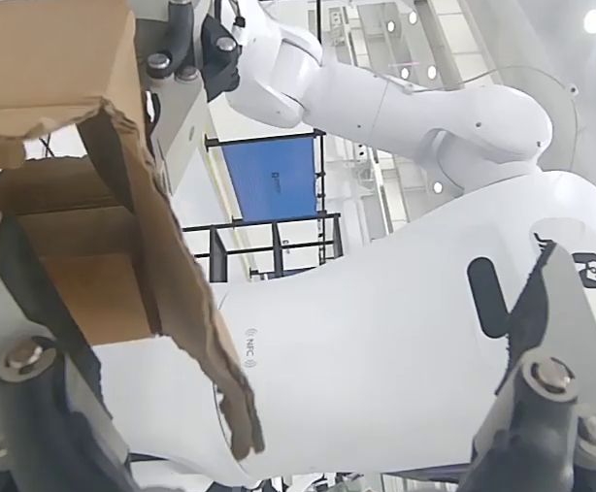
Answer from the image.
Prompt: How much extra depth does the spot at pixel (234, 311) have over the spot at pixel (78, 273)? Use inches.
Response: 14.3

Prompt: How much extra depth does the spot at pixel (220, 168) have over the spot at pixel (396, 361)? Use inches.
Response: 148.8

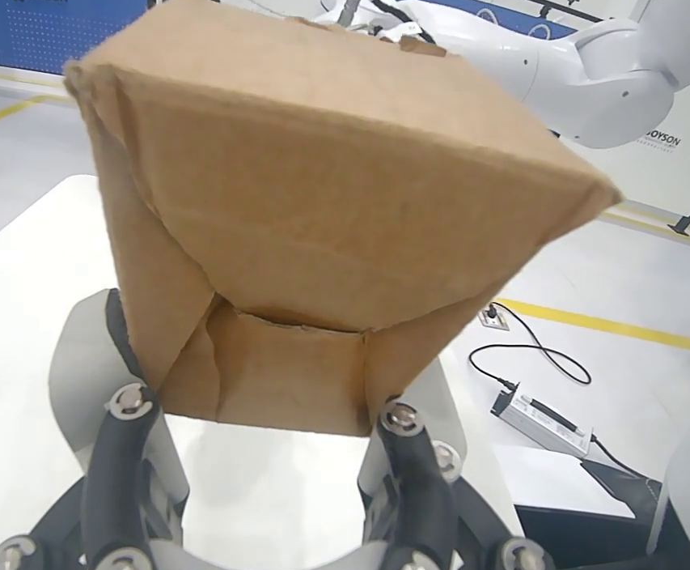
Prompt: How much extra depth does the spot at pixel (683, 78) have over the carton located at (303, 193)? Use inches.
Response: 12.8

